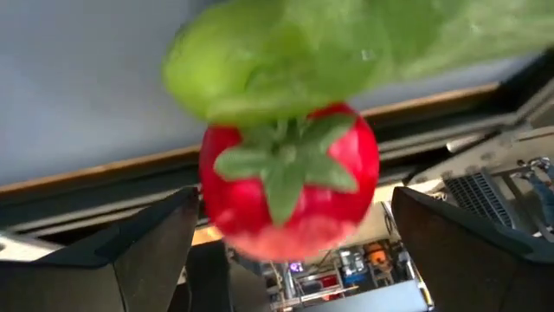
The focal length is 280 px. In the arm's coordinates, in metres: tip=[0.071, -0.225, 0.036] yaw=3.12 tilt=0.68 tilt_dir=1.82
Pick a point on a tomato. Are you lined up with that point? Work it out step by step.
Tomato: at (290, 181)
Spot straight below the gripper: (303, 204)
Error right in the picture: about -0.004 m
Error up in the picture: about 0.010 m
Picture right, in the arm's axes = (cos(yaw), sin(yaw)) = (cos(3.12), sin(3.12)) = (-1.000, 0.022)
Picture up, in the arm's axes = (-sin(yaw), cos(yaw)) = (-0.022, -1.000)
Move = error right * picture right + error up * picture up = -0.004 * (-1.000, 0.022) + 0.010 * (-0.022, -1.000) = (0.004, -0.010) m
Target = tip + move = (0.071, -0.225) + (0.004, -0.010) = (0.075, -0.235) m
Length of the move = sqrt(0.004^2 + (-0.010)^2) = 0.011 m
Lined up (within 0.02 m)? 0.011 < 0.02, so yes
